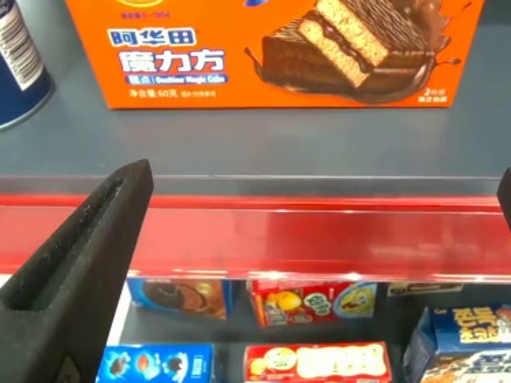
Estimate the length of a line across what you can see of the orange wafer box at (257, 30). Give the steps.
Actual size ≈ 18.2 cm
Edges: (78, 30), (473, 30)
Size in the image = 473 − 78 = 395 px
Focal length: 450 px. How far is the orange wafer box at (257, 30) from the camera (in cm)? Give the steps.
Depth = focal length × actual size / size in the image = 450 × 18.2 / 395 = 20.7 cm
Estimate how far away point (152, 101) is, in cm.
23.0
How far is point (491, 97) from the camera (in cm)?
23.0
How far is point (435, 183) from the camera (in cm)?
18.6
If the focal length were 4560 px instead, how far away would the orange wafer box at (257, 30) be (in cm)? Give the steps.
Depth = focal length × actual size / size in the image = 4560 × 18.2 / 395 = 210.1 cm
